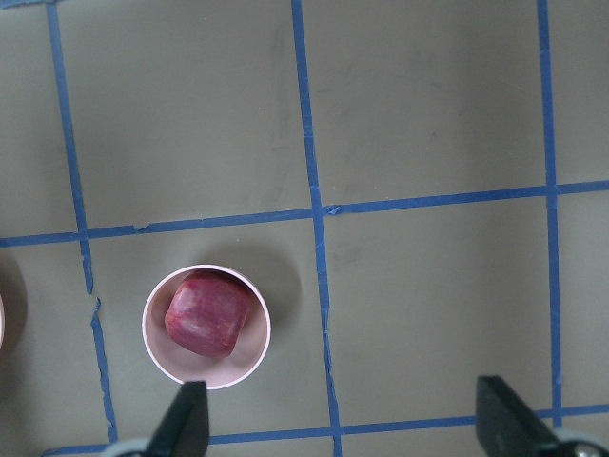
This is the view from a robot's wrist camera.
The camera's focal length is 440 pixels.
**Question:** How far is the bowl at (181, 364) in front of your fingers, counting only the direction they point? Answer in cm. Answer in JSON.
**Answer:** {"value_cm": 26.3}

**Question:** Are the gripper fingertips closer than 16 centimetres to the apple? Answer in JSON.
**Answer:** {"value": false}

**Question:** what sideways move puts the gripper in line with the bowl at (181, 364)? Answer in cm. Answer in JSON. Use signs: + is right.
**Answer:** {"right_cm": -13.7}

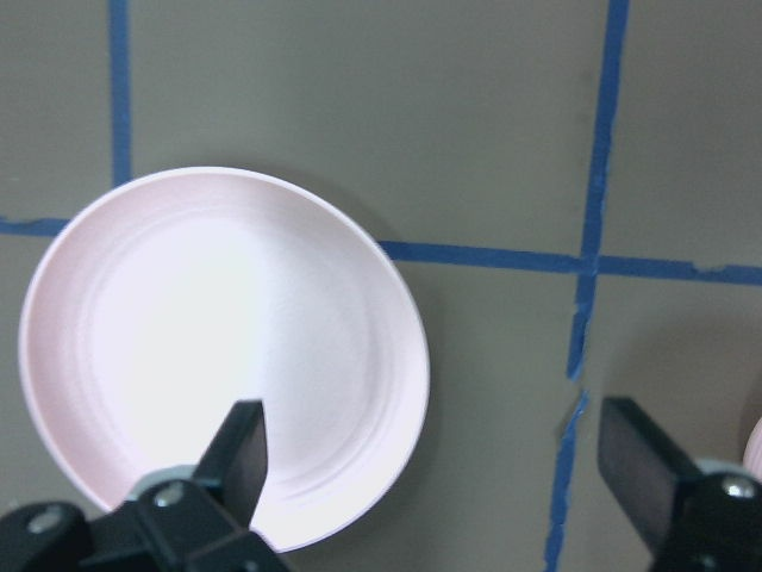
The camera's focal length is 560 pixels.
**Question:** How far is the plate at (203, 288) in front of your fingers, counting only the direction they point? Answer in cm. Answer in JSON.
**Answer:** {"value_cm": 12.7}

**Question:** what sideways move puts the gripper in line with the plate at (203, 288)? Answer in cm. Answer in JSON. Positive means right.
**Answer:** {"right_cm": -11.0}

